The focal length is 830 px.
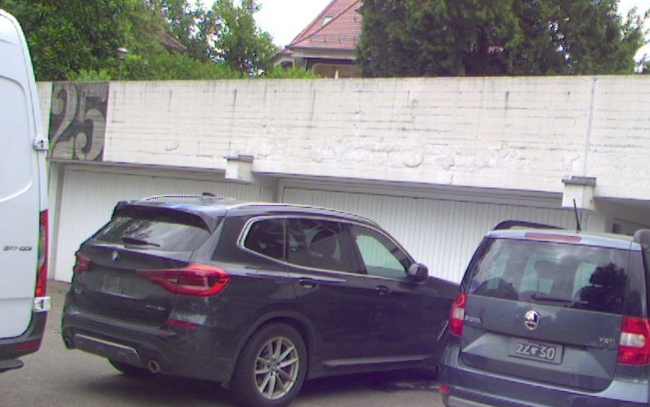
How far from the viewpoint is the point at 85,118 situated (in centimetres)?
1521

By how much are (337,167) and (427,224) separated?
4.76 ft

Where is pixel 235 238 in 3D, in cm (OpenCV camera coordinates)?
(-67, 27, 668)

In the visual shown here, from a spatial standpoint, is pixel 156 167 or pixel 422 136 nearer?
pixel 422 136

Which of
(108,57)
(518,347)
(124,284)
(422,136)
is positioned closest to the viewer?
(518,347)

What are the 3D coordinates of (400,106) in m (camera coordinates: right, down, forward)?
(1.01, -1.20, 10.88)

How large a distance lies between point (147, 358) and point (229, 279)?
0.82 m

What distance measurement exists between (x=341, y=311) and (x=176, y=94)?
7.36 metres

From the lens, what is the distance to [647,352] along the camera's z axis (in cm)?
474

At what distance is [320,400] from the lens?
24.1 ft

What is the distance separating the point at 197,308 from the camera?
6195 millimetres

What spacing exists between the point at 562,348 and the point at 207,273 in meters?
2.75

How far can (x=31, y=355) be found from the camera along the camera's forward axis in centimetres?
576

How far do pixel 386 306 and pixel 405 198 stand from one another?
12.5ft

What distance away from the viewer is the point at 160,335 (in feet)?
20.4

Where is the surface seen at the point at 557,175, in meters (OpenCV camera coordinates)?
(2.68, -0.33, 9.31)

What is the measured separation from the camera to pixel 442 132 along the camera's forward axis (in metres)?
10.4

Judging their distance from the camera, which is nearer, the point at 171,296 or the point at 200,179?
the point at 171,296

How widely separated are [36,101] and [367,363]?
11.4ft

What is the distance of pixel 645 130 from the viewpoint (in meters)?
8.66

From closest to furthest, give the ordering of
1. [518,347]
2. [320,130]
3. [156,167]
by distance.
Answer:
[518,347]
[320,130]
[156,167]

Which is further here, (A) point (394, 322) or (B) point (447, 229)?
(B) point (447, 229)

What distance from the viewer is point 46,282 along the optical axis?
592cm
